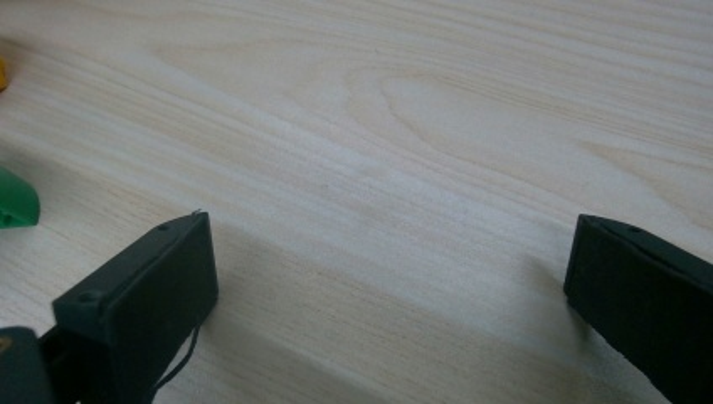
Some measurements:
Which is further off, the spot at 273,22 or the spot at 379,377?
I think the spot at 273,22.

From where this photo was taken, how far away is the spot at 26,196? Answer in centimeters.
Roughly 10.6 centimetres from the viewpoint.

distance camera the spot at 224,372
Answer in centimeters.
About 8.7 centimetres.

